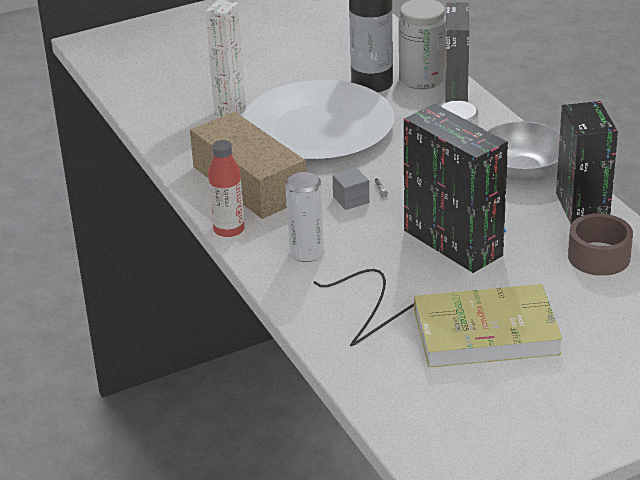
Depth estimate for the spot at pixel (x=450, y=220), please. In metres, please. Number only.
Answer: 2.27
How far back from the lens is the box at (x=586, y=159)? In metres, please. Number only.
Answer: 2.30
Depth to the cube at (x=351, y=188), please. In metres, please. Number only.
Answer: 2.41
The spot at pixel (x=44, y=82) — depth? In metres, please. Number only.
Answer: 4.66
